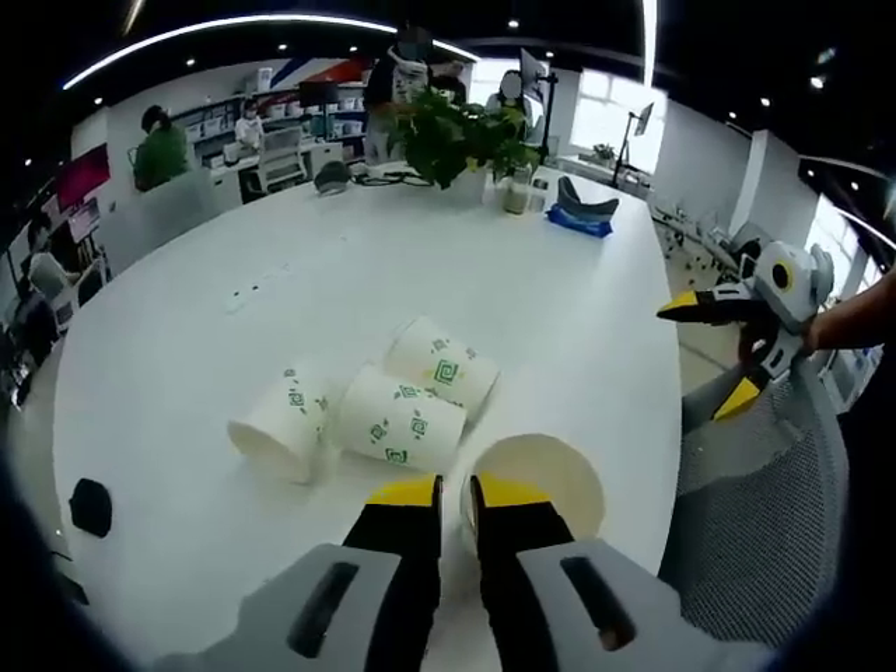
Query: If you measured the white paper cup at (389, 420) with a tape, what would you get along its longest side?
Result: Around 3.2 in
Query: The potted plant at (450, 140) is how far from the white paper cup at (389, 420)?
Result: Around 23.8 in
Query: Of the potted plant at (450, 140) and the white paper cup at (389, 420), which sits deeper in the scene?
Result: The potted plant
